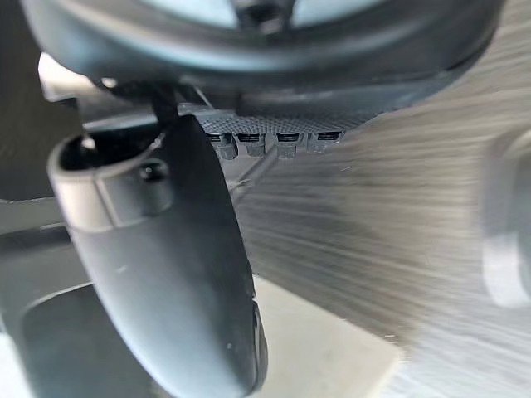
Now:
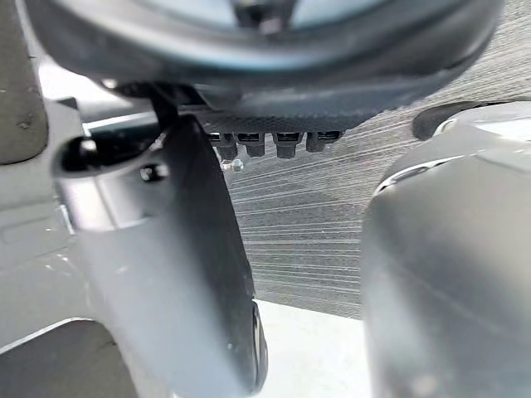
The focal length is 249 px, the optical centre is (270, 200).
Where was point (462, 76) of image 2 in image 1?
[483, 131]
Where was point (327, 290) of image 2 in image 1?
[328, 292]
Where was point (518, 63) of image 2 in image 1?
out of view
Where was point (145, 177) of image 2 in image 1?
on the gripper
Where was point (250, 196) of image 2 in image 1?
[279, 194]
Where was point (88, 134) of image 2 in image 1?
on the gripper
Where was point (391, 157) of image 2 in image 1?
[403, 190]
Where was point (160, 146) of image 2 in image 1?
on the gripper
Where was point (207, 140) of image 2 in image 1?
on the gripper
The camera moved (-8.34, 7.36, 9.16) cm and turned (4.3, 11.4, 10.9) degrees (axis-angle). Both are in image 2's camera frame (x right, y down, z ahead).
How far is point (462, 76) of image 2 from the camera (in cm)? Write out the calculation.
Same point in image 1: (483, 131)
Lens distortion: small
With the camera's turn undone = (483, 131) rotated by (-4.3, -11.4, -10.9) degrees = (394, 129)
Disparity in x = 394 - 462 = -68 px
Pixels from centre = 394 - 270 = 124 px
Depth = (focal length * move right - pixels from centre * move ahead) / disparity = (249 * (-8.34) - 124 * 9.16) / (-68) = (-2076.66 - 1135.84) / (-68) = -3212.5 / (-68) = 47.2 cm
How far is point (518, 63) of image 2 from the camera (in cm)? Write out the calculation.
Same point in image 1: out of view, so can't triangulate
Depth by eye: about 41.5 cm
